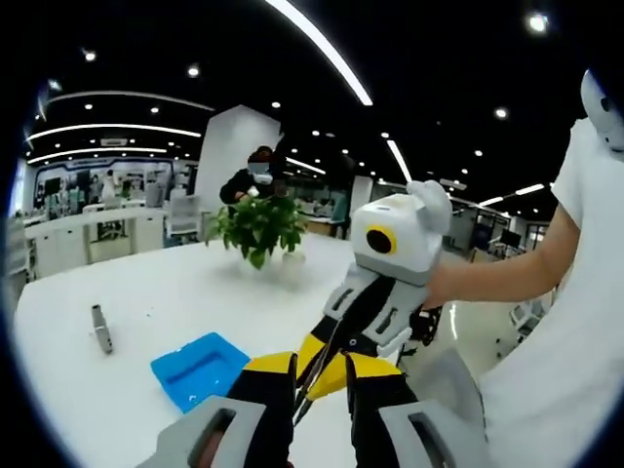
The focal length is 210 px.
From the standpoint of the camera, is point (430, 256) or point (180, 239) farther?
point (180, 239)

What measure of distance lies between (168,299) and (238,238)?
13.16 inches

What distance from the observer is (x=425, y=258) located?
0.472ft

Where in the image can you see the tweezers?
(301, 399)

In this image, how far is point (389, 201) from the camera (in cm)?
16.0

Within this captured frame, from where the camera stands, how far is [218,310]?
1.710ft

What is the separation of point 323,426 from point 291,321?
0.327m

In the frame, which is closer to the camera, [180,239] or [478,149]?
[180,239]

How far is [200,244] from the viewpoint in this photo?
104.1 centimetres

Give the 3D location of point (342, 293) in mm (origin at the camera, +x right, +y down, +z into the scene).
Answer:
(18, 38, 190)

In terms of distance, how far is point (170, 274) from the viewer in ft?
2.082

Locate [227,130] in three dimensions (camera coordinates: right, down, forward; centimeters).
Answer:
(-161.0, -206.4, 272.1)

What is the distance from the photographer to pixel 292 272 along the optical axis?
0.735 m

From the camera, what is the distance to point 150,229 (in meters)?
1.848

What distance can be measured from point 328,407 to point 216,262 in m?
0.778

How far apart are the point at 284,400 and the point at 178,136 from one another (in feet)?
18.713

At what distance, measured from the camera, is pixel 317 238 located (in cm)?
168.7

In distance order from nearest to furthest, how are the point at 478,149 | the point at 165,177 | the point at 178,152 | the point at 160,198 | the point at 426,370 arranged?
the point at 426,370 → the point at 160,198 → the point at 478,149 → the point at 165,177 → the point at 178,152
